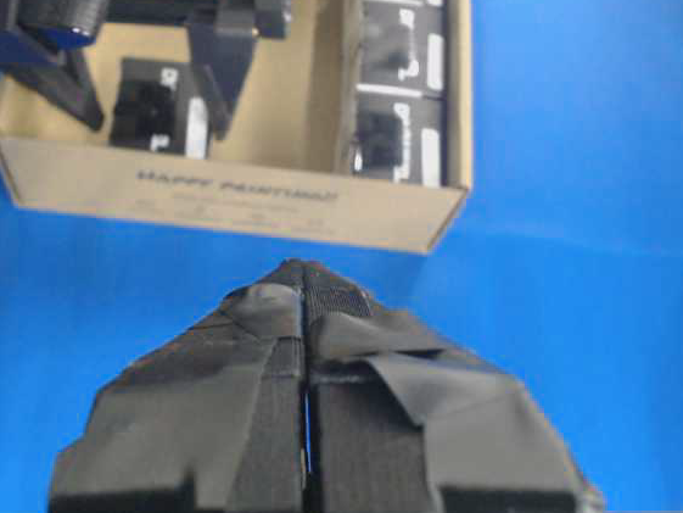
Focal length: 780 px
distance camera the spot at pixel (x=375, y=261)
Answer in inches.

About 17.1in from the camera.

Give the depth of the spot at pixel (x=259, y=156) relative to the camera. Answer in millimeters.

444mm or so.

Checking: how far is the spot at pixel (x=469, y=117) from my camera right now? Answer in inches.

It's about 16.0in away.

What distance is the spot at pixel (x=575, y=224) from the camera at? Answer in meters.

Maybe 0.470m.

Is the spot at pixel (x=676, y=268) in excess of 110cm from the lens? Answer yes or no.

No

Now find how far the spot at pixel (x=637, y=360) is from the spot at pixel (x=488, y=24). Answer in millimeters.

Somewhere around 240mm.

